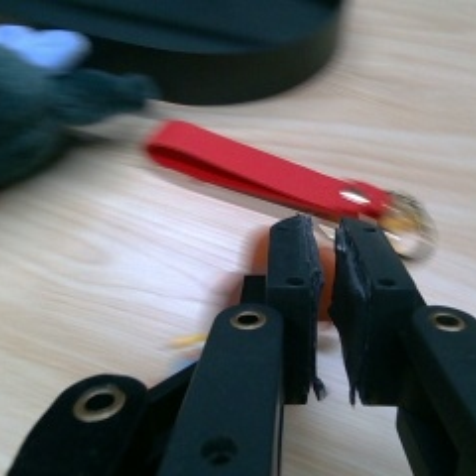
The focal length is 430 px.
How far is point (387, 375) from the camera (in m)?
0.080
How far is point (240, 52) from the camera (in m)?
0.199
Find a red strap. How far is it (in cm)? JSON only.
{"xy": [187, 149], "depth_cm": 18.2}
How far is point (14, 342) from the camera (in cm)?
14.4
